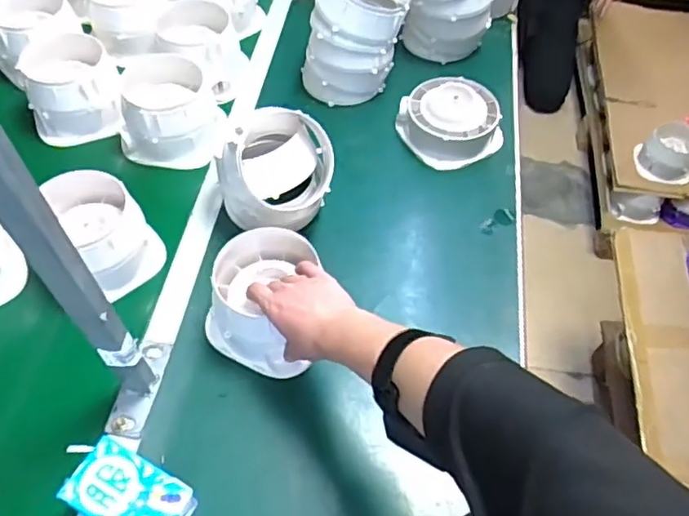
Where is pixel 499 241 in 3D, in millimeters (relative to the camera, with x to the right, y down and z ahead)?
(200, -22, 767)

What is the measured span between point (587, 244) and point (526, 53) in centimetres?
74.2

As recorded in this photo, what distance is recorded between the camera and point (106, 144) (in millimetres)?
863

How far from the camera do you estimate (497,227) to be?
0.776 m

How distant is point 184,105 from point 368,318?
1.499 feet

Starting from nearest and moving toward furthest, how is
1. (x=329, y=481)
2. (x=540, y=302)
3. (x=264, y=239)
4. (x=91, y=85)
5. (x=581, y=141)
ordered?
(x=329, y=481), (x=264, y=239), (x=91, y=85), (x=540, y=302), (x=581, y=141)

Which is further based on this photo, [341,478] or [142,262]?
[142,262]

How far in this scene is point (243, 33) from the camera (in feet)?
3.181

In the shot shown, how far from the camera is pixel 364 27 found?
0.810 m

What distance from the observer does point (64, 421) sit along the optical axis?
0.670m

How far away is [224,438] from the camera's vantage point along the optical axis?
61.9cm

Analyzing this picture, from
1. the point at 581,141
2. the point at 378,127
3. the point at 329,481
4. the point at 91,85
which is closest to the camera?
the point at 329,481

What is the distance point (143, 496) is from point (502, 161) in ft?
2.035

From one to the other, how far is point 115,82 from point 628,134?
129.8 cm

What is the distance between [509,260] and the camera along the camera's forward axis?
74.6 cm

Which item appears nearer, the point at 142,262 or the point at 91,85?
the point at 142,262

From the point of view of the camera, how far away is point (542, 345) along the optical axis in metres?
1.485

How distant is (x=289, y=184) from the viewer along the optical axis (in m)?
0.705

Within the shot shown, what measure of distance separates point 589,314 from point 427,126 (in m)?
0.822

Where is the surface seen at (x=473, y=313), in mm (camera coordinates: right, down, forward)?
(156, 67, 715)

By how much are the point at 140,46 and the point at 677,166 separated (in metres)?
1.271

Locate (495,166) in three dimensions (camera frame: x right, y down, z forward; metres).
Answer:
(0.213, -0.130, 0.842)

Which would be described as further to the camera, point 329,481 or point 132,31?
point 132,31
